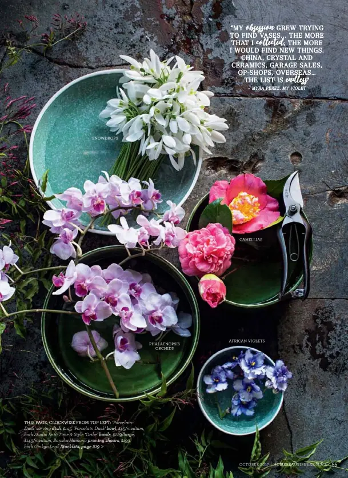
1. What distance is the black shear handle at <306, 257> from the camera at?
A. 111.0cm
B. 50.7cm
A. 111.0cm
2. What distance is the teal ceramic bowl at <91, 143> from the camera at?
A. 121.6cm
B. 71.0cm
A. 121.6cm
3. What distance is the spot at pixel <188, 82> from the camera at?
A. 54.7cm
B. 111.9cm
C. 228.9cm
B. 111.9cm
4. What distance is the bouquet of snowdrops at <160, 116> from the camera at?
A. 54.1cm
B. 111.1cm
B. 111.1cm
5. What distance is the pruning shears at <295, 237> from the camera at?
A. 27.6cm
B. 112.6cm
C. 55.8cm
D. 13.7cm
B. 112.6cm
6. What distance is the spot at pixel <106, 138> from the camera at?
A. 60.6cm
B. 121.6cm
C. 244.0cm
B. 121.6cm
